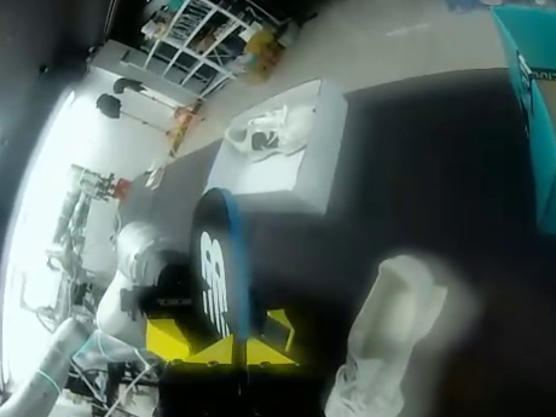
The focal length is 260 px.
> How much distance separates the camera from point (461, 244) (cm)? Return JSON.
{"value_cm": 28.9}
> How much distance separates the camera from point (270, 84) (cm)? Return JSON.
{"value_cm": 281.2}
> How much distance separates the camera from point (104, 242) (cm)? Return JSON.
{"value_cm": 344.3}
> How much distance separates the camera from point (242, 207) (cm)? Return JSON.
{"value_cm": 66.3}
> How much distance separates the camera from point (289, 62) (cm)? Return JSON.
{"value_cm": 269.1}
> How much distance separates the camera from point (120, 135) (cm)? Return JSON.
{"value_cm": 372.2}
